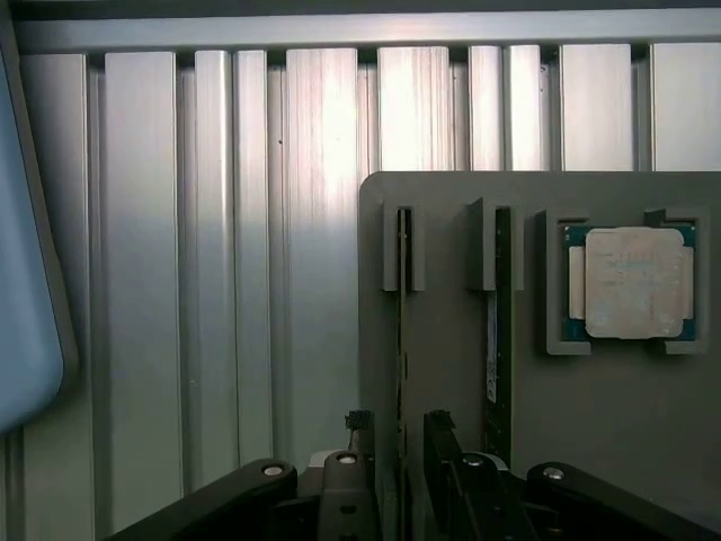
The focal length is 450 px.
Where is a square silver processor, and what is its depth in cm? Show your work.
Location: (634, 264)
Edges: (635, 228), (635, 338)
Apparent size = 338 - 228 = 110 px
Actual size: about 4.3 cm
Distance from the camera = focal length * actual size / apparent size = 450 * 4.3 / 110 = 17.6 cm
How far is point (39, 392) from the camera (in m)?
0.160
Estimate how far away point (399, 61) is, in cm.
19.2
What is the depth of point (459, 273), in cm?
18.4
